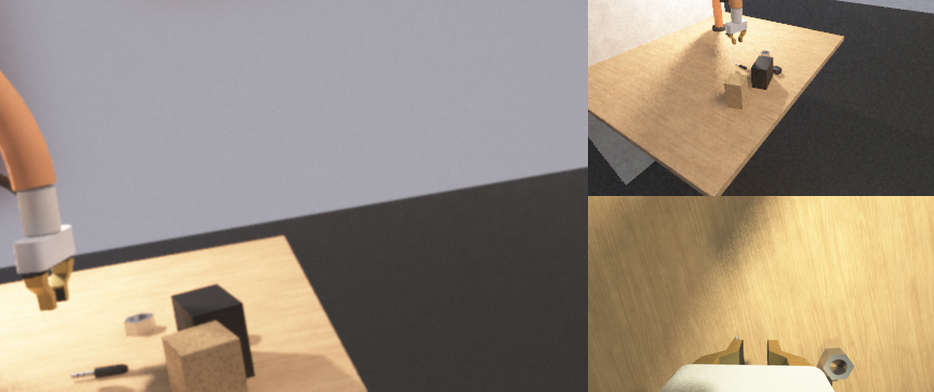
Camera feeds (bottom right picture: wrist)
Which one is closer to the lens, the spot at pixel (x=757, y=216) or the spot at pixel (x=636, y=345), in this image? the spot at pixel (x=757, y=216)
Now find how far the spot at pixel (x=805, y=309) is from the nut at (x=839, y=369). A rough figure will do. 11 centimeters
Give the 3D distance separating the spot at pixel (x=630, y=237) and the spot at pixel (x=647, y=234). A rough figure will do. 3 centimeters
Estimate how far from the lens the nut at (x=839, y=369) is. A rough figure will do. 23 centimeters
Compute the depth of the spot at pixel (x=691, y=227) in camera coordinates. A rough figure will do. 23 centimeters
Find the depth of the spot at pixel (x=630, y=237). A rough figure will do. 24 centimeters
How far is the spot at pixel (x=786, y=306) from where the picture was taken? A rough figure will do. 24 centimeters
